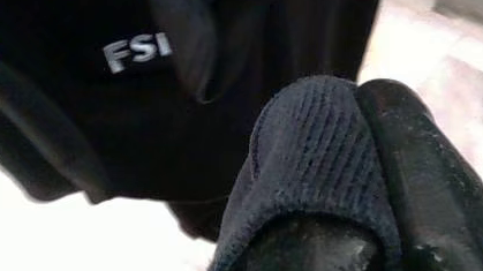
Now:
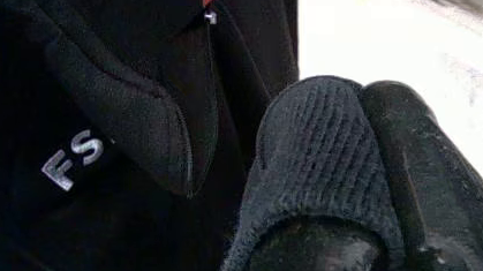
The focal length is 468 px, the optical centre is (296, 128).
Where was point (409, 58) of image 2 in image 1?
[423, 64]
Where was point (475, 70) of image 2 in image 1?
out of view
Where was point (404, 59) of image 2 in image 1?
[418, 65]
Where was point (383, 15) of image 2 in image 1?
[396, 27]
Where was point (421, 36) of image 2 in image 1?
[432, 44]
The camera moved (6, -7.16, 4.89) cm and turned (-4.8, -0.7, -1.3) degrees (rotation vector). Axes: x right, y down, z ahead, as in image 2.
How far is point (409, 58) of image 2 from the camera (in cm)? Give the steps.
Match in image 1: (423, 64)
Lens distortion: small
Without the rotation = (423, 64) rotated by (4.8, 0.7, 1.3) degrees = (433, 26)
Parallax in y = 26 - 58 = -32 px
Pixels from centre = 26 - 128 = -102 px
Depth = (focal length * move down - pixels from centre * move ahead) / parallax = (468 * (-7.16) - (-102) * 4.89) / (-32) = (-3350.88 - (-498.78)) / (-32) = -2852.1 / (-32) = 89.1 cm
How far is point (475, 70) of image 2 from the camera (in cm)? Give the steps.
Match in image 1: out of view, so can't triangulate
Depth ≈ 86.8 cm
